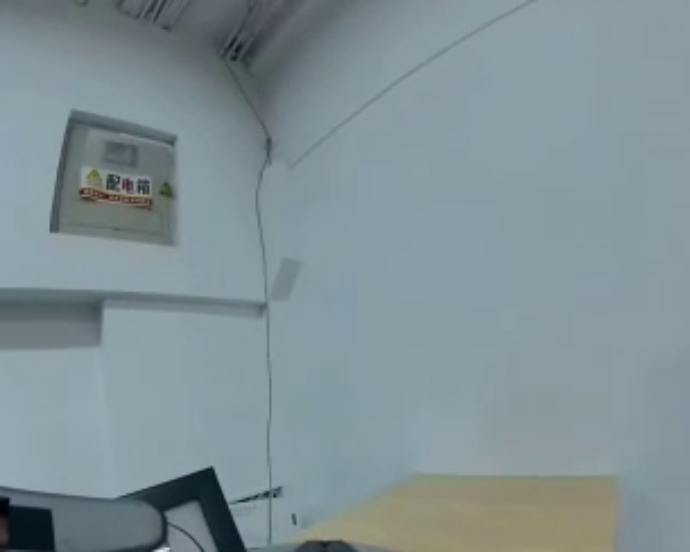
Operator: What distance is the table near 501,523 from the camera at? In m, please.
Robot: 0.505
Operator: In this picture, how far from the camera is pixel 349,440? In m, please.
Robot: 1.160
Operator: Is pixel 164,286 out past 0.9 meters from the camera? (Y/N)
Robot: Y.
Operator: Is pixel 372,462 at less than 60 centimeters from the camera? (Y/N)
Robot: N.
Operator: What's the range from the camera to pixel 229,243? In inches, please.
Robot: 55.6
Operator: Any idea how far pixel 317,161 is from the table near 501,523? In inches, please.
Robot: 57.5
